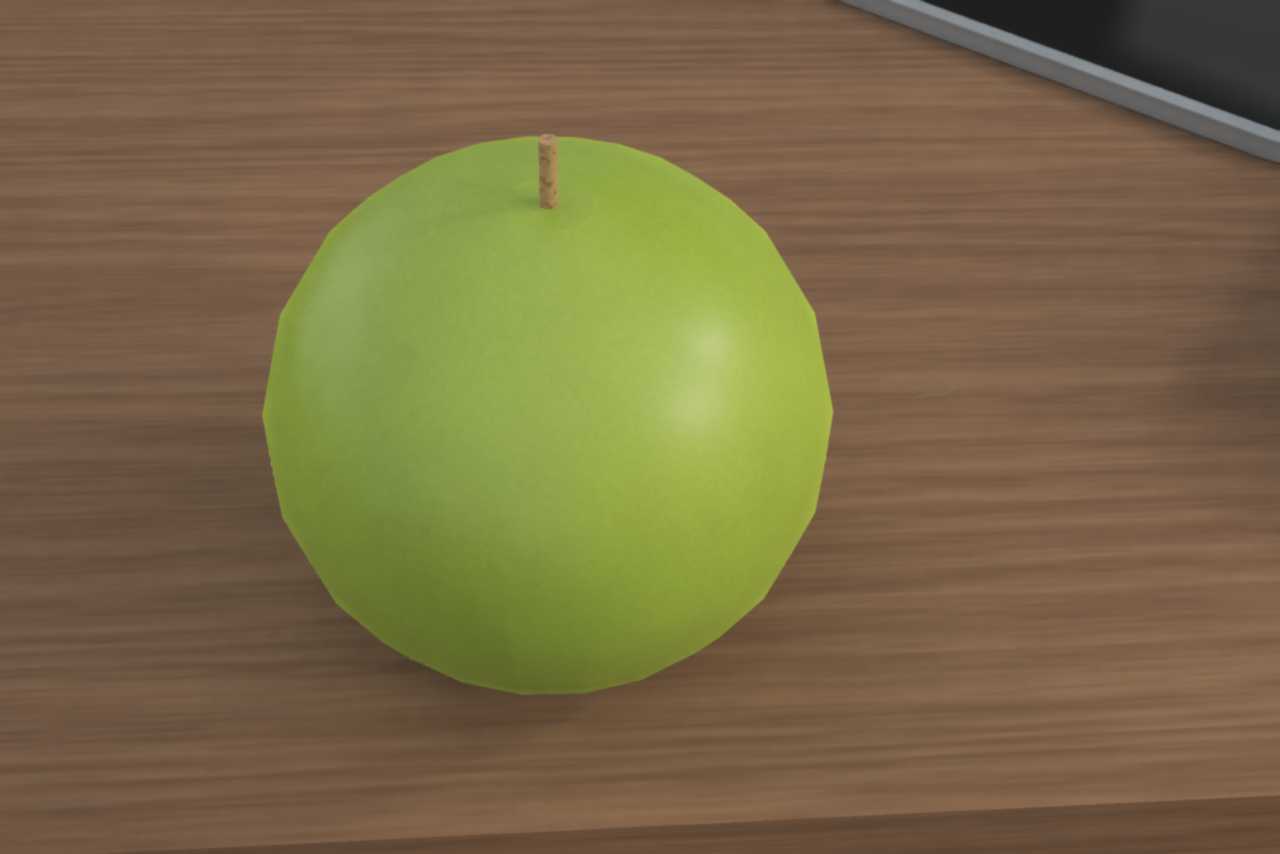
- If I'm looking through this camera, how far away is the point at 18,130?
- roughly 357 millimetres
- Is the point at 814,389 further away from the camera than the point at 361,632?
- no
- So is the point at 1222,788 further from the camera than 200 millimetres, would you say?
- yes
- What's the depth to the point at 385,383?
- roughly 206 millimetres
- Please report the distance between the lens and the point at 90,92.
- roughly 369 millimetres
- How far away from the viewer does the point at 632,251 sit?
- roughly 211 millimetres
